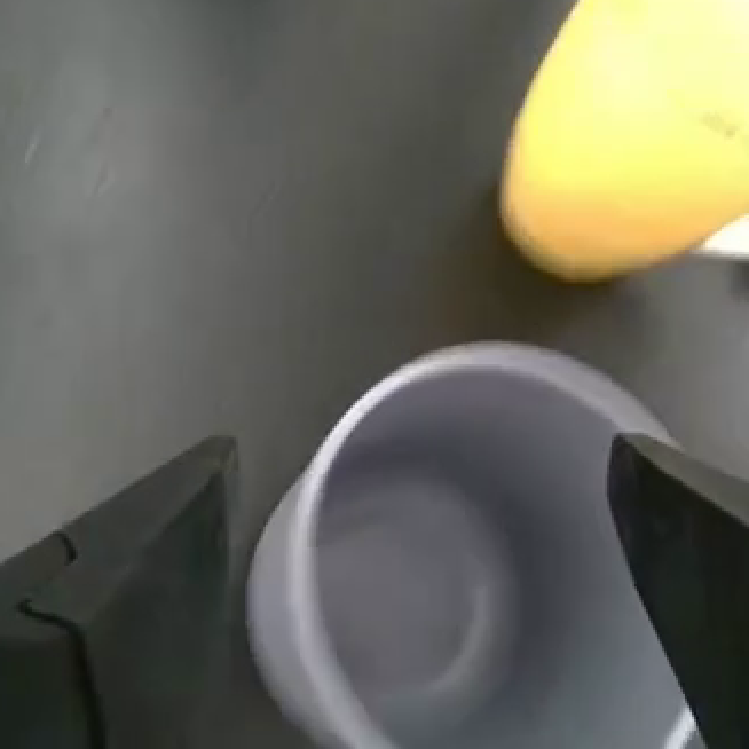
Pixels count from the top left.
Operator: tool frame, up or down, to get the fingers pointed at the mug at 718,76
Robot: Up.
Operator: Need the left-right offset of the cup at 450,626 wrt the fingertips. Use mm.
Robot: Right: 15 mm.
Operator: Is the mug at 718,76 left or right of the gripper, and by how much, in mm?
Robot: Right: 79 mm.
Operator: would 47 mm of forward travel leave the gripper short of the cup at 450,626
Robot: Yes.
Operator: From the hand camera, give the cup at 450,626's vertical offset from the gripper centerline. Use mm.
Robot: Down: 93 mm.
